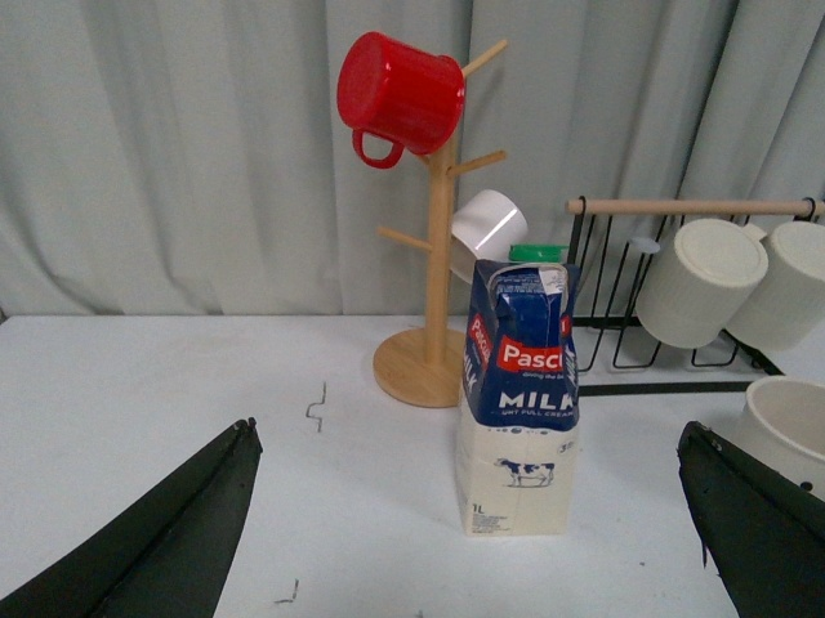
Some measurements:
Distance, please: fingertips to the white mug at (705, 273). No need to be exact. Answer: 38 cm.
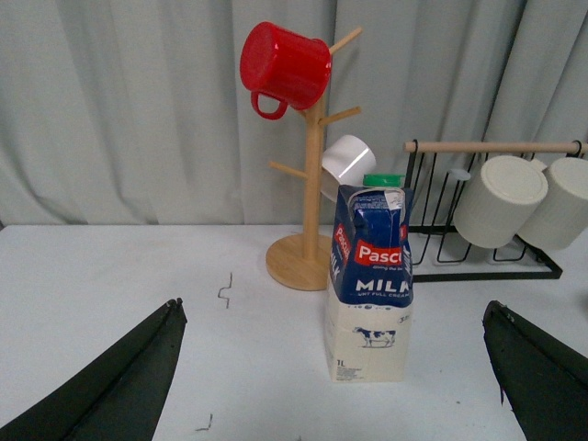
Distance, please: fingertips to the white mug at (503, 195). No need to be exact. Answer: 38 cm.
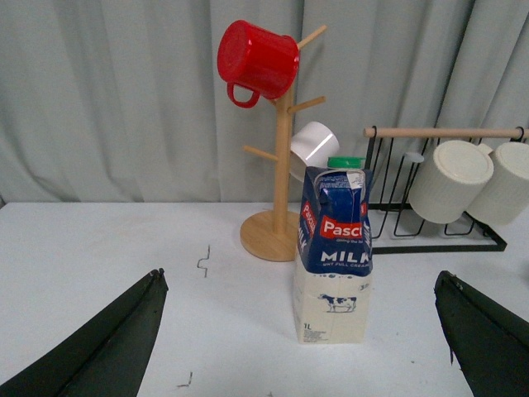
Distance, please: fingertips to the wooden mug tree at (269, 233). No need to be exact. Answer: 42 cm.
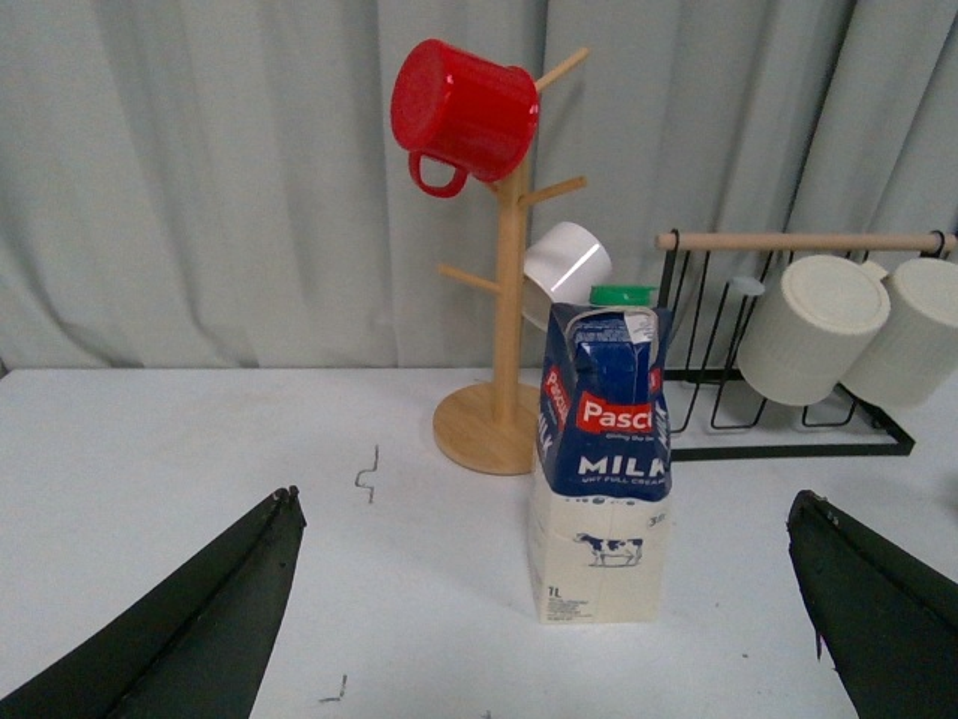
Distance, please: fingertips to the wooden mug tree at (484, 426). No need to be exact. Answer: 42 cm.
